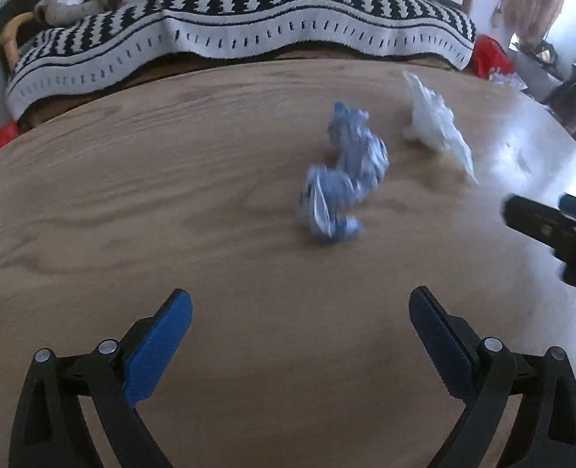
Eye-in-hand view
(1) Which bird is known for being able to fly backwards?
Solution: The hummingbird
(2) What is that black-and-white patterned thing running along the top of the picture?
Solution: It is a piece of patterned fabric, like a throw or blanket.
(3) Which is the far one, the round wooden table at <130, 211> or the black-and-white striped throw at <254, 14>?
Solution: the black-and-white striped throw
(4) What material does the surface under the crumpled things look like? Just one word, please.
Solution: Wood
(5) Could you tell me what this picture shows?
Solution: A gripper's dark fingers with blue pads reach over a brown tabletop holding a crumpled bluish item and a crumpled white one, with patterned fabric behind.
